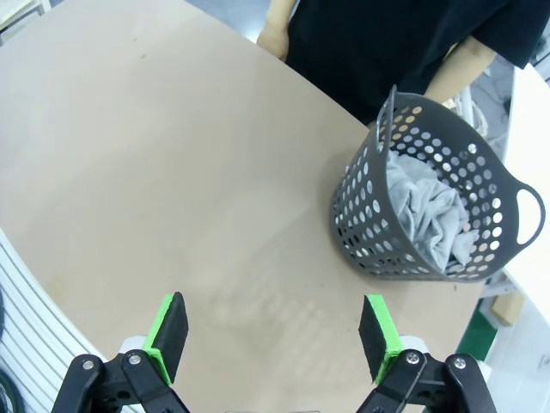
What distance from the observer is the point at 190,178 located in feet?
1.526

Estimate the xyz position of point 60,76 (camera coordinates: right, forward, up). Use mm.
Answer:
(-419, 462, 271)

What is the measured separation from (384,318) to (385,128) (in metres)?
0.237

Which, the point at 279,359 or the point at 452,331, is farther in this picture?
the point at 452,331

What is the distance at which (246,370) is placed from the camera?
40.4cm

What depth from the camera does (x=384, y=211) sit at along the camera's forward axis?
0.315 m

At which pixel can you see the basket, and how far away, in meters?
[361,225], 0.377 meters

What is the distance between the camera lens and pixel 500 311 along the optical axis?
1.303 m

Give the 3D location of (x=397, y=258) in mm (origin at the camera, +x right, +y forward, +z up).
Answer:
(142, 342, -50)

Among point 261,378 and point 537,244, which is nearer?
point 261,378

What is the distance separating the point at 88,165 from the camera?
43.2 cm

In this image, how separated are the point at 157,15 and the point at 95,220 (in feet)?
1.539

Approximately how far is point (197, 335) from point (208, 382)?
6.9cm

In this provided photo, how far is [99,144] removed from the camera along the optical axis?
445 mm

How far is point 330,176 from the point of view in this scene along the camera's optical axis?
522 millimetres

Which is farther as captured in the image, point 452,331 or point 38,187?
point 452,331

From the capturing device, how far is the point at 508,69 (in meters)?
2.520

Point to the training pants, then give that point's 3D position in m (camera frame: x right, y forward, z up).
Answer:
[427, 212], at (0.209, 0.394, 0.003)

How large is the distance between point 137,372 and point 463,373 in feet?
0.328
